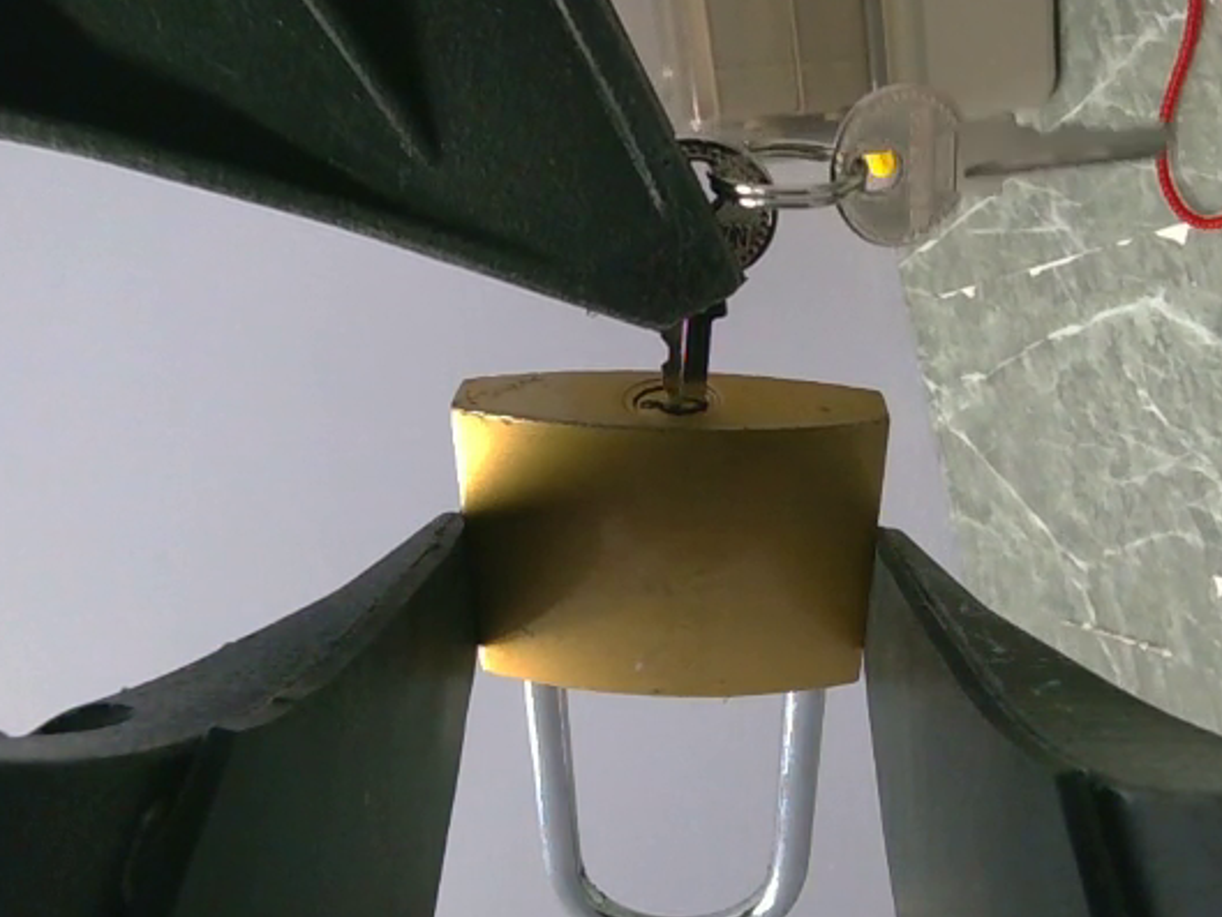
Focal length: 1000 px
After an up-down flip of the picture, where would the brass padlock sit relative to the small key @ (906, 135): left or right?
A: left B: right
A: left
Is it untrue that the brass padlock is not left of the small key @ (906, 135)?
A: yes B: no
A: yes
